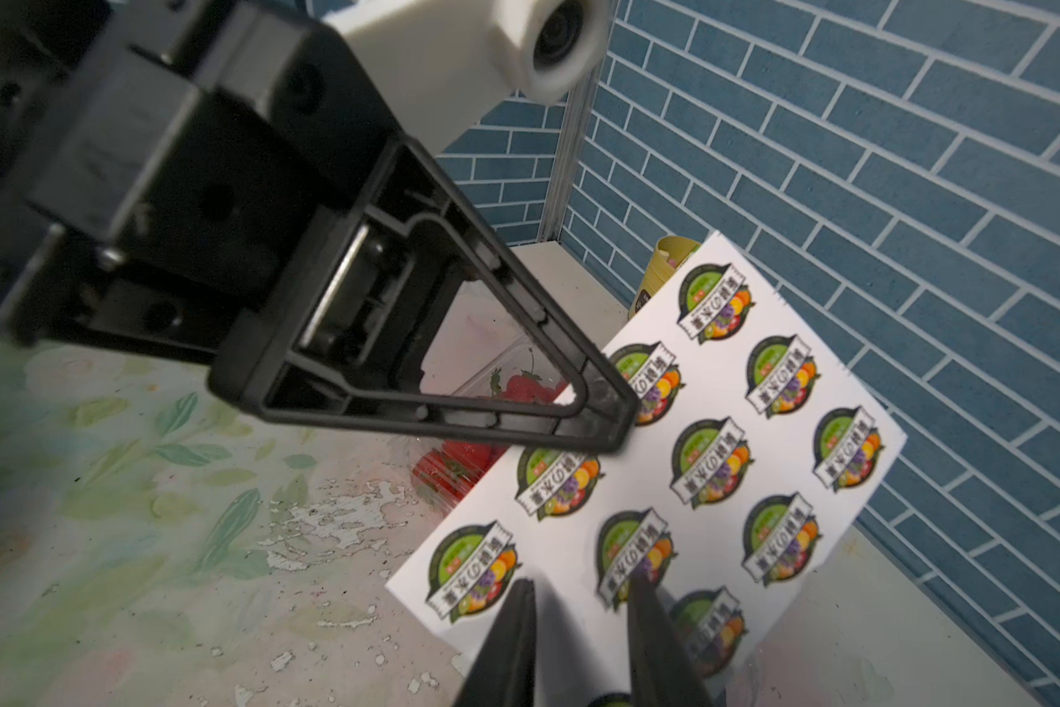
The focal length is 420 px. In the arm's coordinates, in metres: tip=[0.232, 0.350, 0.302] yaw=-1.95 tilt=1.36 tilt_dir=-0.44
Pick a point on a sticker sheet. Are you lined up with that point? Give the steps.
Sticker sheet: pixel (743, 475)
Spot straight below the gripper: (564, 605)
Offset right in the picture ≈ 0.040 m
Offset up in the picture ≈ 0.024 m
Picture right, in the arm's axes = (cos(yaw), sin(yaw)) = (cos(-1.95), sin(-1.95)) = (-0.370, -0.929)
Picture up, in the arm's axes = (-sin(yaw), cos(yaw)) = (0.929, -0.370)
Move = offset right × picture right + offset up × picture up = 0.040 × (-0.370, -0.929) + 0.024 × (0.929, -0.370) = (0.007, -0.046) m
Goal = tip + move = (0.232, 0.350) + (0.007, -0.046) = (0.239, 0.304) m
Length of the move = √(0.007² + (-0.046)²) = 0.047 m
Lined up (within 0.02 m)? 0.047 ≥ 0.02, so no
